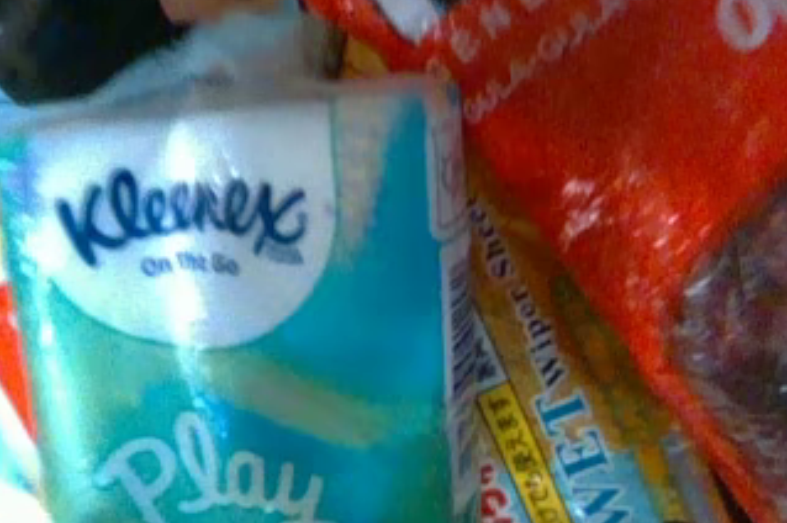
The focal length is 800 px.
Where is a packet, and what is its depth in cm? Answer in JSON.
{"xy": [235, 220], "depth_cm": 8.1}
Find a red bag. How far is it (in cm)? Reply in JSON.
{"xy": [783, 43], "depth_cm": 8.3}
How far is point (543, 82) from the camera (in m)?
0.092
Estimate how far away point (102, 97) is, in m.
0.106
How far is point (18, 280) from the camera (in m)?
0.091
